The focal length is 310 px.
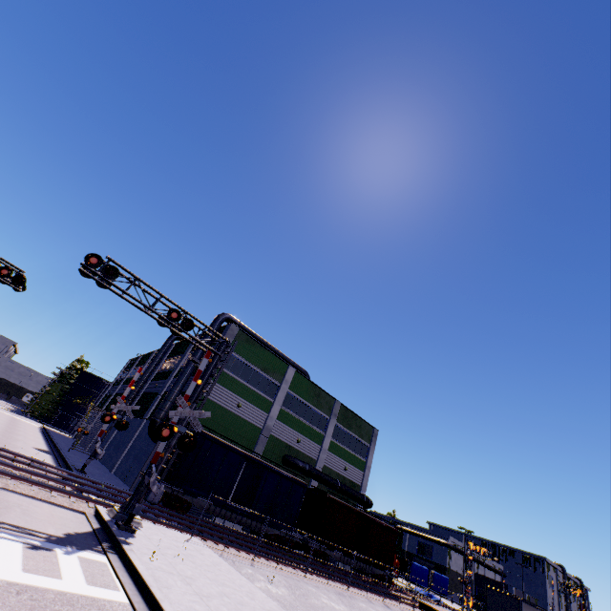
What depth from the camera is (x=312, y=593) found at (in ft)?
53.0

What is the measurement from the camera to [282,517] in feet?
76.1

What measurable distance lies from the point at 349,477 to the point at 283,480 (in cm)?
1489

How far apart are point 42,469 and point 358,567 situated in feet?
86.2

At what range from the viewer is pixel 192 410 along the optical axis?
558 inches

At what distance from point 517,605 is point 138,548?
100ft

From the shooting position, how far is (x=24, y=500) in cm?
1104

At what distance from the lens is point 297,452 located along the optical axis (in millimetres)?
31547

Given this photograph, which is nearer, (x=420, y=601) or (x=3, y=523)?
(x=3, y=523)

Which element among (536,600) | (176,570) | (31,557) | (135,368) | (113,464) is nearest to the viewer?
(31,557)

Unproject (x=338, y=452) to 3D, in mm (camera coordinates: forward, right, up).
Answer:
(35219, 3797, -17004)

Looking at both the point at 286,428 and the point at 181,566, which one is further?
the point at 286,428

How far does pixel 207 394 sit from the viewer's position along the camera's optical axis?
52.2 ft

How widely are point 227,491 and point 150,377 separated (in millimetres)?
22980

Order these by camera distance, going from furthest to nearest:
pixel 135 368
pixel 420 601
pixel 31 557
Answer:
1. pixel 135 368
2. pixel 420 601
3. pixel 31 557

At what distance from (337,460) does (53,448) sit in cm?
2851

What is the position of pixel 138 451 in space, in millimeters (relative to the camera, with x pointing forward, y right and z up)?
(26359, -14374, -12562)

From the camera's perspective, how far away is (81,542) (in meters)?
9.47

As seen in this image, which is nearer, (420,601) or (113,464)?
(420,601)

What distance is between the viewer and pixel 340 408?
37.0 m

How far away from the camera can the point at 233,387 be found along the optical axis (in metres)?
28.4

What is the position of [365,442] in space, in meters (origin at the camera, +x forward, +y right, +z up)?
(38.56, 7.53, -17.29)

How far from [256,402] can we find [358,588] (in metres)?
15.9
